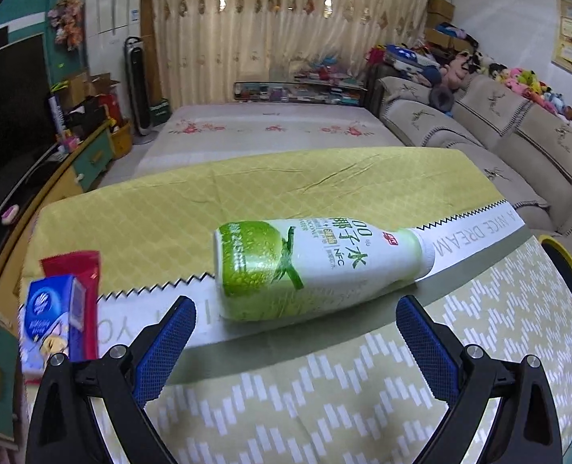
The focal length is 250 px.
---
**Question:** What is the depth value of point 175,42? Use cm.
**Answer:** 171.3

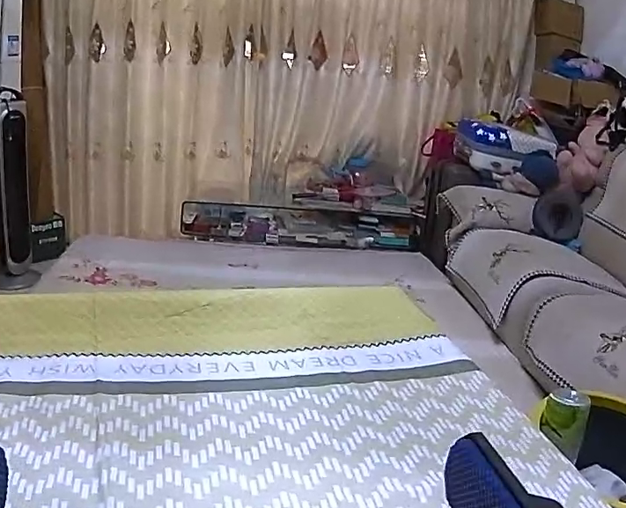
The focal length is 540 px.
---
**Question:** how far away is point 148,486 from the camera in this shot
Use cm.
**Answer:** 35.6

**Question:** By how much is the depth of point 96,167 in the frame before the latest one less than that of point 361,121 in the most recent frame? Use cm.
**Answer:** 178.8

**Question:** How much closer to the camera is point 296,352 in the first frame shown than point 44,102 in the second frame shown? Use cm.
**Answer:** 253.6

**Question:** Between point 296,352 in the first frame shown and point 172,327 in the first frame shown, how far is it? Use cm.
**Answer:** 8.1

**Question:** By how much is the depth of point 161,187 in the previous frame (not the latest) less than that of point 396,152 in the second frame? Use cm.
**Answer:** 292.1

